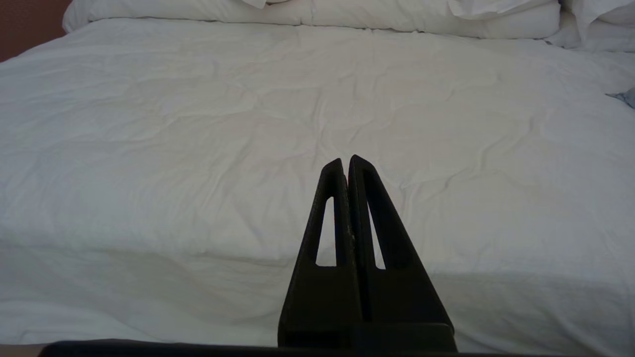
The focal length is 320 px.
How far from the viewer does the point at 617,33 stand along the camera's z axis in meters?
1.04

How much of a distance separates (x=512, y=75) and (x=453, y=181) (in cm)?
57.3

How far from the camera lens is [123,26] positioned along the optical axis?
1009 millimetres

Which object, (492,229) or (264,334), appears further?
(264,334)

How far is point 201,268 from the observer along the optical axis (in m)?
0.46

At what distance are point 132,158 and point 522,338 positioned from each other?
67.0 cm

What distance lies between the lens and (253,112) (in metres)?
0.66

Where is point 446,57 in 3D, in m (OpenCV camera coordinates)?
(0.398, -0.380, 0.977)

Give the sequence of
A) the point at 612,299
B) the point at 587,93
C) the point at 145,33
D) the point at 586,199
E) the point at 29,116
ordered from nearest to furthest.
the point at 612,299, the point at 586,199, the point at 29,116, the point at 587,93, the point at 145,33

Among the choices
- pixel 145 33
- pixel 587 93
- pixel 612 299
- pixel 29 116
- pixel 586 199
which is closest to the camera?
pixel 612 299

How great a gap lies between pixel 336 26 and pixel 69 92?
836mm

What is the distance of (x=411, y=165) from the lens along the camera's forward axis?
56.0cm

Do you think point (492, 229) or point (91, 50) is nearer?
point (492, 229)

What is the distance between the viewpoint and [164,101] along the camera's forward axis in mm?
677

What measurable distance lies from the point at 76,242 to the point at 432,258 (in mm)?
501

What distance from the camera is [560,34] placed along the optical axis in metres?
1.10

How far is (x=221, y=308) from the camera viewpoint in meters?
0.51

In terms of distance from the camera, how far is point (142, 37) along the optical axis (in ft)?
3.12

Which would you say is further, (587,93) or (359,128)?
(587,93)

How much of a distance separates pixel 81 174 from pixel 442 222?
0.56 meters

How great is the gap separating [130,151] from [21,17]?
5.712ft

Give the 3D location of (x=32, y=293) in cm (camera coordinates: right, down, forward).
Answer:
(-46.6, 18.3, 52.4)

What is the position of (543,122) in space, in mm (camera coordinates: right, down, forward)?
(505, -133, 706)
